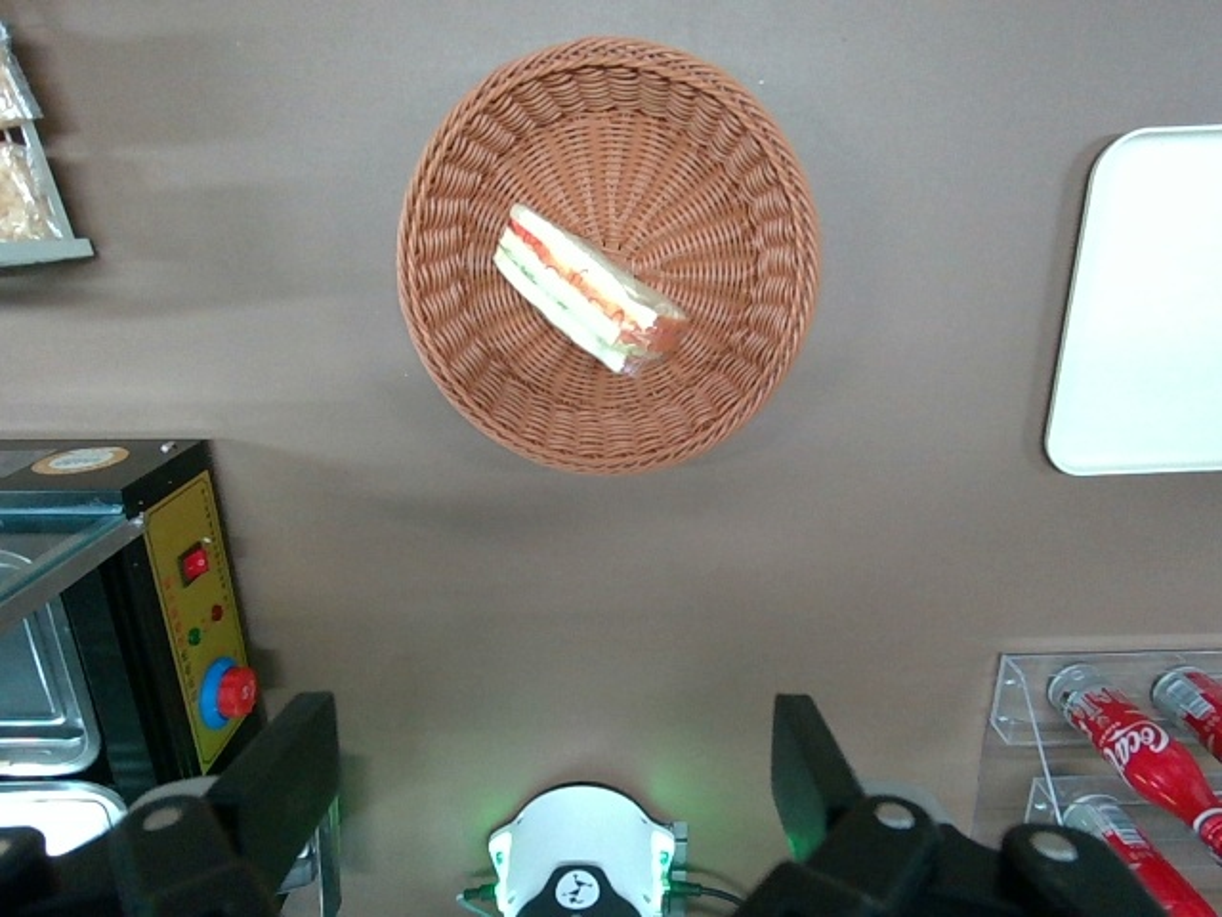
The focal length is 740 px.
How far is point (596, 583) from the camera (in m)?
0.656
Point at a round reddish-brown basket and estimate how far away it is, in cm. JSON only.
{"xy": [478, 373], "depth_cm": 56.2}
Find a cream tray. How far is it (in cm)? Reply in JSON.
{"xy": [1148, 306], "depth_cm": 57.4}
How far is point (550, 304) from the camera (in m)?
0.492
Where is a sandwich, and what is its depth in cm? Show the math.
Position in the image: (589, 293)
Opposite edges: (557, 327), (606, 259)
Size in pixels = √((606 − 557)² + (327 − 259)²) = 84 px
Real size ≈ 5.4 cm
Depth = focal length × real size / size in pixels = 740 × 5.4 / 84 = 47.6 cm
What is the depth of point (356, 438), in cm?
61.0
